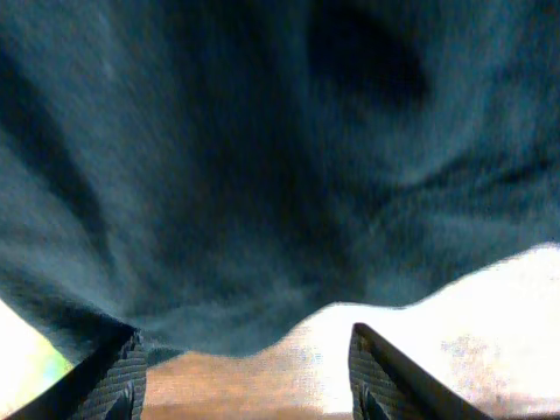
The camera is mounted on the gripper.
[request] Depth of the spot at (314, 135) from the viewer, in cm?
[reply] 8.0 centimeters
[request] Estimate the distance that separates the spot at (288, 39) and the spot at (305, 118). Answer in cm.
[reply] 1.6 centimeters
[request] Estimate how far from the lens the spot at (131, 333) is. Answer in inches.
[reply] 3.3 inches
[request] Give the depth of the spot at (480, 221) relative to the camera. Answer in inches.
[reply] 3.8 inches
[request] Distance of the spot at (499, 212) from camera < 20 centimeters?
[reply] Yes
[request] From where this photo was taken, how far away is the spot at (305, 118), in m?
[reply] 0.077 meters
